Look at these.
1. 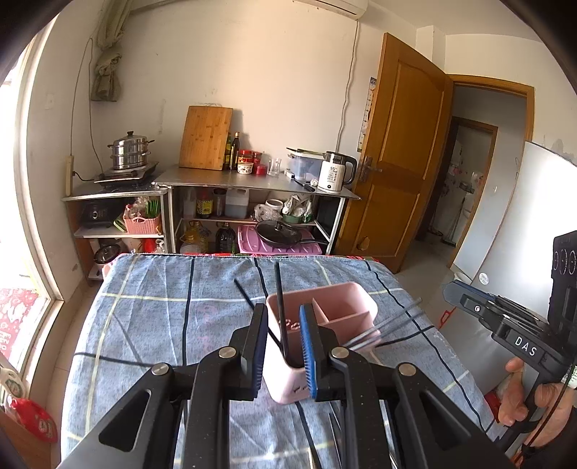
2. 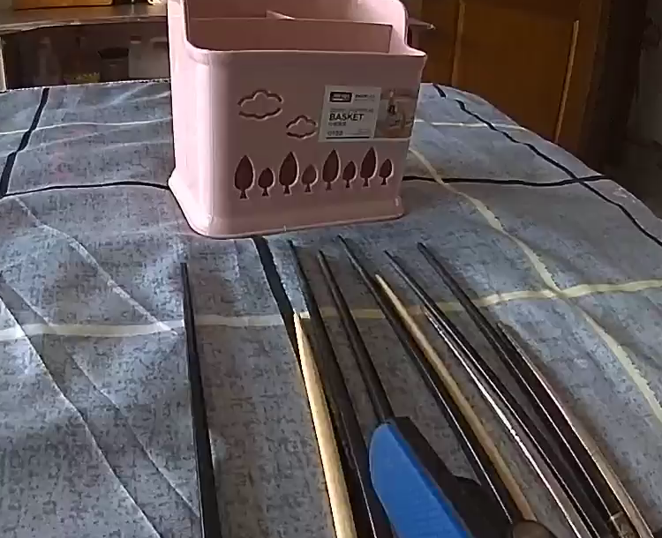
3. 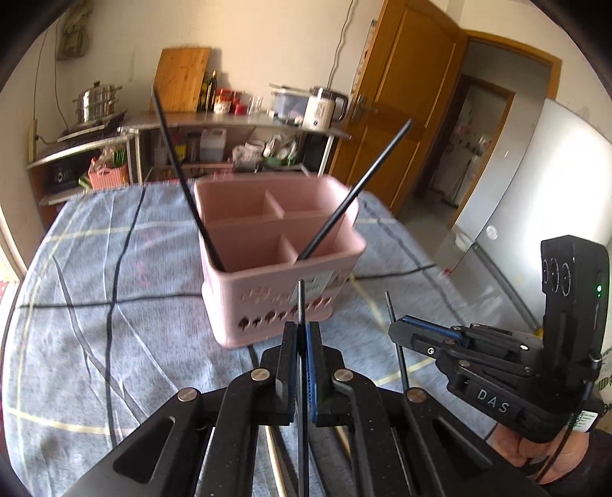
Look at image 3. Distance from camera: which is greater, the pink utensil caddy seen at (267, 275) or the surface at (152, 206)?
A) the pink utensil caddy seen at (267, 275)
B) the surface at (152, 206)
B) the surface at (152, 206)

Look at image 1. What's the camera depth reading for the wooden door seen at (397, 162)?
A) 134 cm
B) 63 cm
A) 134 cm

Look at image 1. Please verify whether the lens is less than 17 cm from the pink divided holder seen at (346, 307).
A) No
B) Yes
A) No

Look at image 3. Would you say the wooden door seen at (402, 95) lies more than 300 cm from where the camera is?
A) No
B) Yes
A) No

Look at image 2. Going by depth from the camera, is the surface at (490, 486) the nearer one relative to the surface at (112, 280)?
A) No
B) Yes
B) Yes

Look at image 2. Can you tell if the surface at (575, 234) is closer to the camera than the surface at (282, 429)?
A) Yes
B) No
B) No

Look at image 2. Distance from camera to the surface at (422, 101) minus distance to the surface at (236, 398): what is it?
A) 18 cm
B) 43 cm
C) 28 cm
B) 43 cm

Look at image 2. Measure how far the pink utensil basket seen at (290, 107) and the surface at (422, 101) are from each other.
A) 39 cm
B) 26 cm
A) 39 cm

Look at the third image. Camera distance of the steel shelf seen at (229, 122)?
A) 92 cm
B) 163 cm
A) 92 cm

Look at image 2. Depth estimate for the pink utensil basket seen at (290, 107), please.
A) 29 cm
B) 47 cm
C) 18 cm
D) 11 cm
A) 29 cm

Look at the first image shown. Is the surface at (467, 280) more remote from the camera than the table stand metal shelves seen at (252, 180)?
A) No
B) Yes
B) Yes

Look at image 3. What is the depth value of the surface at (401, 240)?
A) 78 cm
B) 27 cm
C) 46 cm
C) 46 cm

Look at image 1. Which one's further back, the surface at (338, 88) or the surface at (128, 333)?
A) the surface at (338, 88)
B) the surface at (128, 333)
A) the surface at (338, 88)

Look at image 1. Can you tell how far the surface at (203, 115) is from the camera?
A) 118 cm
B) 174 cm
A) 118 cm

